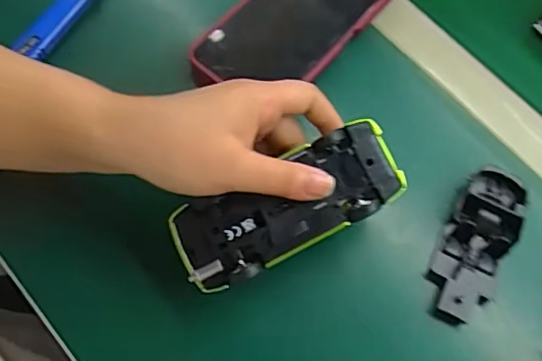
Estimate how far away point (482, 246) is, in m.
0.337
